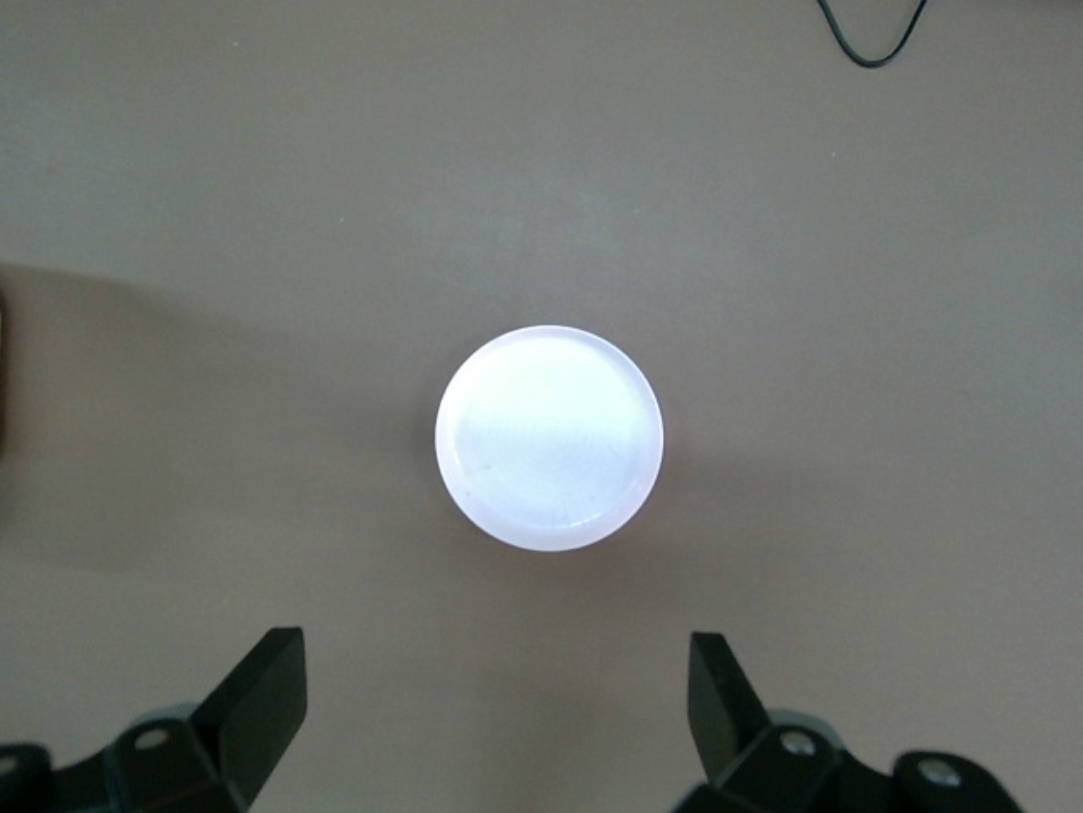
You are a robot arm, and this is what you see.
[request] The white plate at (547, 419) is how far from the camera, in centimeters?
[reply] approx. 54.5 centimeters
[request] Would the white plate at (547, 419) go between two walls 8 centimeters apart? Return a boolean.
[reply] false
